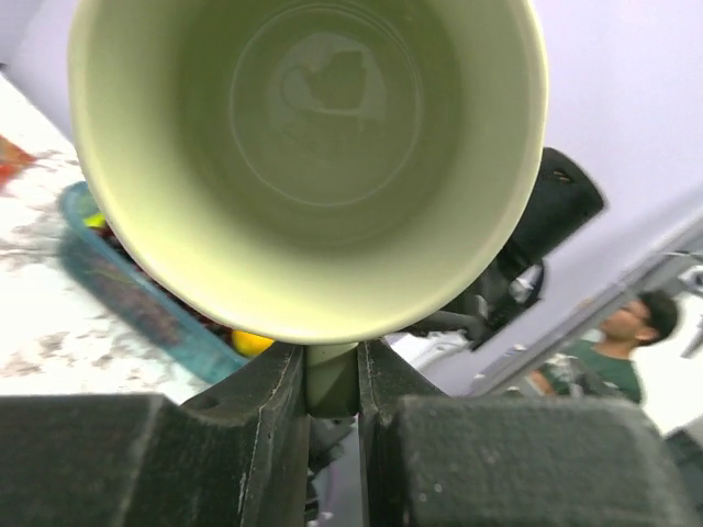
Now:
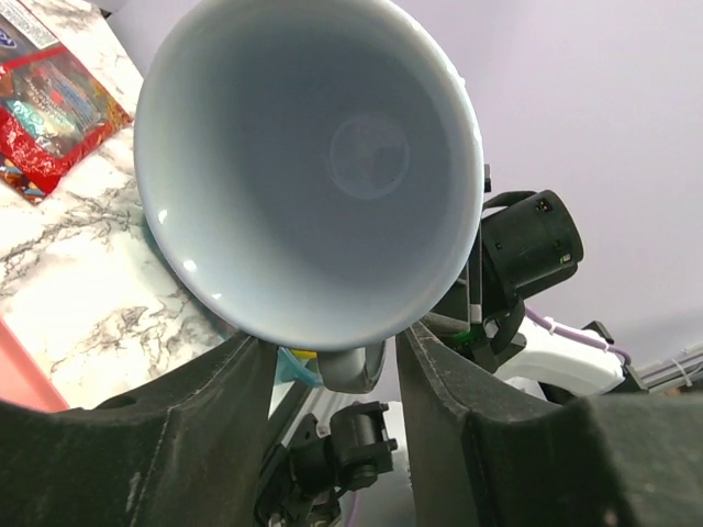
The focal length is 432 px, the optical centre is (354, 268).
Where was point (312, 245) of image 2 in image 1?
moved
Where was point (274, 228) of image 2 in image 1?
moved
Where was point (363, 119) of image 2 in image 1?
moved
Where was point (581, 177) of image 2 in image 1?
hidden
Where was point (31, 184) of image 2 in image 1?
out of view
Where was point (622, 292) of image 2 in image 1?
hidden
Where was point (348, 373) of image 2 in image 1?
moved
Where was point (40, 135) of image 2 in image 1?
out of view
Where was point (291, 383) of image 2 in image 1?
hidden
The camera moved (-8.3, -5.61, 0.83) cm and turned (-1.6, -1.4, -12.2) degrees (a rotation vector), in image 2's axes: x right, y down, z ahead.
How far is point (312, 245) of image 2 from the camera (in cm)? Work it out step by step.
Same point in image 1: it moved, so can't triangulate
Estimated depth: about 12.9 cm
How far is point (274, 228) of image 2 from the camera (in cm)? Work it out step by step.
Same point in image 1: it moved, so can't triangulate
Estimated depth: about 12.6 cm
